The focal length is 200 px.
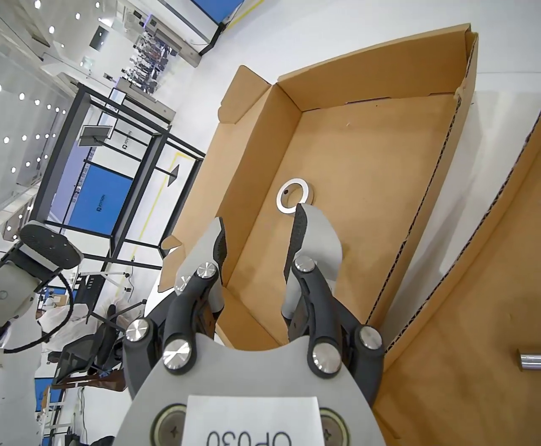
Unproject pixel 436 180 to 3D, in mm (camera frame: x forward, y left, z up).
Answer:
(162, -160, 34)

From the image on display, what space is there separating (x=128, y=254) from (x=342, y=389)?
13.880ft

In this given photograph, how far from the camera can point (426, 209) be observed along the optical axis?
0.16 metres

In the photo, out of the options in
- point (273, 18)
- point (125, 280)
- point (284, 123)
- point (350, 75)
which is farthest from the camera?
point (125, 280)

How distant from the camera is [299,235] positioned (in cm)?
10.0

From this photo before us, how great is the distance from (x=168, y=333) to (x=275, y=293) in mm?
208

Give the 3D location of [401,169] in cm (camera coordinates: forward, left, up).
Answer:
(18.8, -14.6, 4.8)

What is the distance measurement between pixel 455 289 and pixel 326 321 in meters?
0.15

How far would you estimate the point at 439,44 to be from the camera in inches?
5.40

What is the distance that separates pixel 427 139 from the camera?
177 millimetres

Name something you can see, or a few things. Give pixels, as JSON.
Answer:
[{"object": "metal cylinder", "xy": [529, 361]}]

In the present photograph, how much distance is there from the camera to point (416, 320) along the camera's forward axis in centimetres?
14.3

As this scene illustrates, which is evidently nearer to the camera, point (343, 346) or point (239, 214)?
point (343, 346)

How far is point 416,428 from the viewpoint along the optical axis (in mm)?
127

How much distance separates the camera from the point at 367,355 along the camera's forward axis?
0.202 feet

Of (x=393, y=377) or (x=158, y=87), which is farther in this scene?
(x=158, y=87)

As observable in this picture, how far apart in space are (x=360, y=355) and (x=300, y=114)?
0.33 meters

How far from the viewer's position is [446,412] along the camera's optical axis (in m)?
0.12
